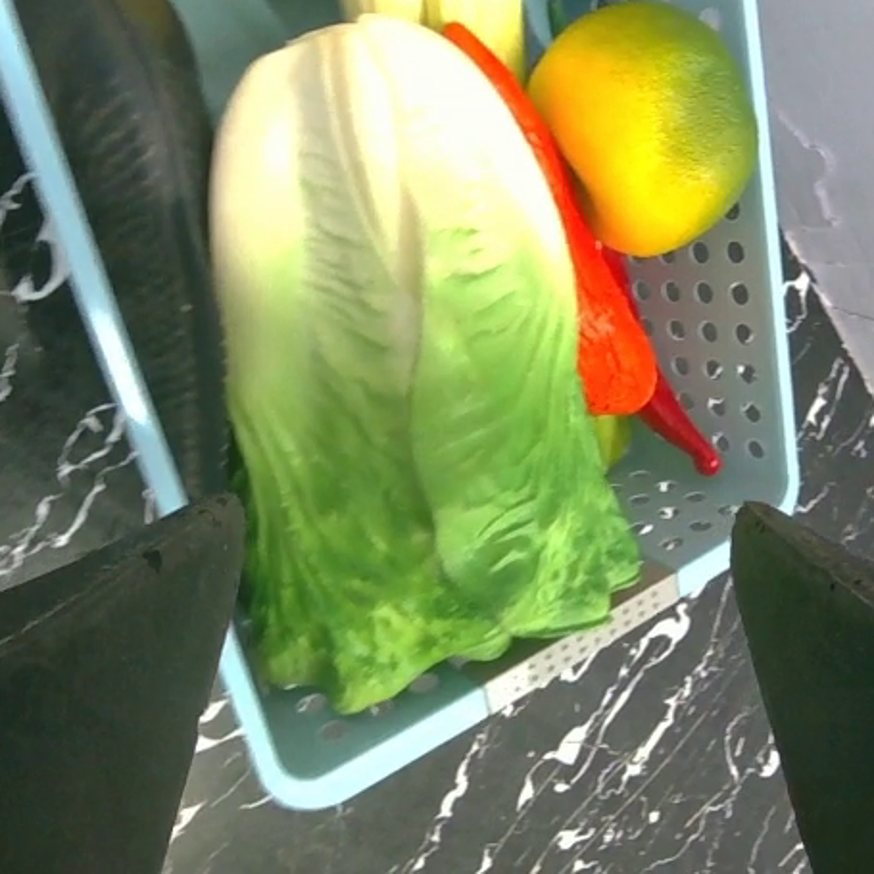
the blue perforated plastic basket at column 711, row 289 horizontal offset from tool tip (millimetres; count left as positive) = -79
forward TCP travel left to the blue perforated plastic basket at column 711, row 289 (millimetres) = 143
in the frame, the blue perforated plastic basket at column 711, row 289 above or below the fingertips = above
